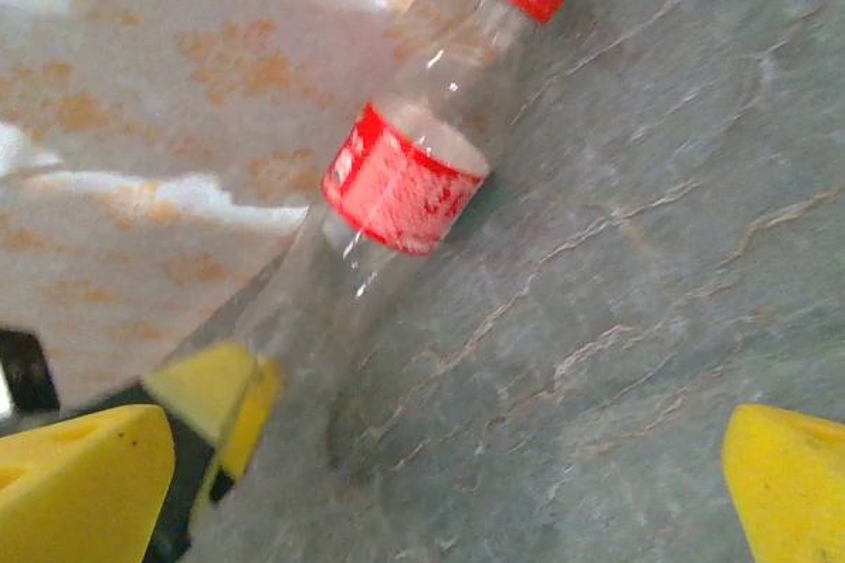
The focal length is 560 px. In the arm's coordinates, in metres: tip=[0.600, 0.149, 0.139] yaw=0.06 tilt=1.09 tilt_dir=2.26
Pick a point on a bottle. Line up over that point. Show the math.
Bottle: pixel (295, 326)
Spot straight below the gripper: (728, 426)
Gap right in the image: about -0.244 m
Gap up in the image: about 0.058 m
Image right, in the arm's axes = (cos(yaw), sin(yaw)) = (cos(0.06), sin(0.06)) = (0.998, 0.060)
Image up, in the arm's axes = (-sin(yaw), cos(yaw)) = (-0.060, 0.998)
Move = gap right * image right + gap up * image up = -0.244 * (0.998, 0.060) + 0.058 * (-0.060, 0.998) = (-0.247, 0.043) m
Goal = tip + move = (0.600, 0.149) + (-0.247, 0.043) = (0.353, 0.192) m
Distance to move = sqrt((-0.247)^2 + 0.043^2) = 0.251 m
Already lined up (within 0.02 m)? 0.251 >= 0.02, so no
